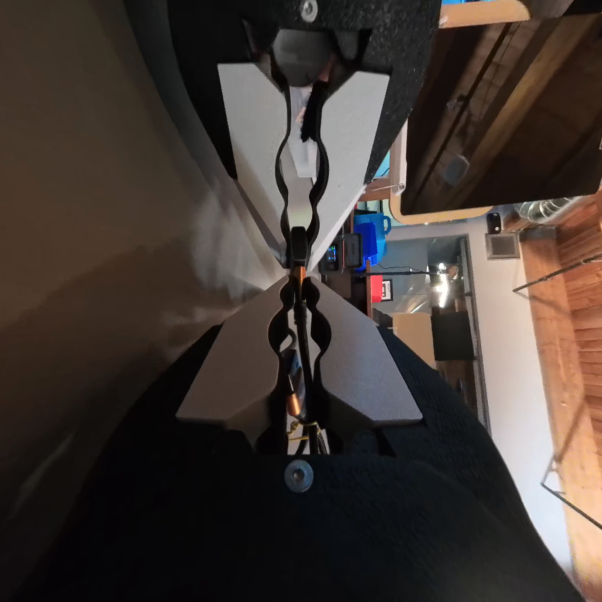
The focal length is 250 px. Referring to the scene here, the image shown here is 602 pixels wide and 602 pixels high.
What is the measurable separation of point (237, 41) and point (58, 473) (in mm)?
145

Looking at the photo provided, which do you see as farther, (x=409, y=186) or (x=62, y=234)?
(x=409, y=186)

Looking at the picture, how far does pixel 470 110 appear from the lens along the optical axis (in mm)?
466

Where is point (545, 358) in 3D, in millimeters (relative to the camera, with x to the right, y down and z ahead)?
(3114, 737, 3217)

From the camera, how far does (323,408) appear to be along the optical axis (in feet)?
0.238

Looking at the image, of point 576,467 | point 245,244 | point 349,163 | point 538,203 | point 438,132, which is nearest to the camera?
point 349,163

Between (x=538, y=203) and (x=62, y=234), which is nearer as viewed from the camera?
(x=62, y=234)

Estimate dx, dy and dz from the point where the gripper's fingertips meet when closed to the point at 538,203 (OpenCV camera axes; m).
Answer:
(2.463, -0.997, 2.469)

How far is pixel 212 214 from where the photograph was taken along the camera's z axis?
0.147m

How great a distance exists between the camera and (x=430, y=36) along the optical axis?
0.287 ft

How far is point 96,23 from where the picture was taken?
8.3 centimetres

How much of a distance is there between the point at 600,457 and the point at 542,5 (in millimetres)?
4836

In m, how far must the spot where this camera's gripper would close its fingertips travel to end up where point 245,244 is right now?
0.062

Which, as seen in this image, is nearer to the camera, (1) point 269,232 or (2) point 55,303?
(2) point 55,303

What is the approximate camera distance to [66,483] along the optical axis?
72 mm

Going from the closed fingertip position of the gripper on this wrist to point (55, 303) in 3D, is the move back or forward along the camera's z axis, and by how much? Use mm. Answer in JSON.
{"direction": "back", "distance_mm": 83}

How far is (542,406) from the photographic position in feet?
10.449

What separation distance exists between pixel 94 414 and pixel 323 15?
0.146 meters

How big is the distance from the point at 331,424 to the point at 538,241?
15.699ft

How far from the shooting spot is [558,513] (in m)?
2.959

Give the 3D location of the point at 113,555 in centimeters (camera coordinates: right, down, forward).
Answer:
(-3.0, 4.1, 4.1)

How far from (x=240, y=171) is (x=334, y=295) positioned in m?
0.071

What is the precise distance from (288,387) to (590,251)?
4.403 meters

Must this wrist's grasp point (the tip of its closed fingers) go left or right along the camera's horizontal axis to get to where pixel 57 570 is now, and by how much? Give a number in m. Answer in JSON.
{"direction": "left", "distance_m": 0.040}

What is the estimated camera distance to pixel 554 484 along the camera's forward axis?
3014 millimetres

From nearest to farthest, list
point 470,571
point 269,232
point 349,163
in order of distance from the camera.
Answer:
point 470,571, point 349,163, point 269,232

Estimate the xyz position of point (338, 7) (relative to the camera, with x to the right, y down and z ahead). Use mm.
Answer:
(12, -92, 79)
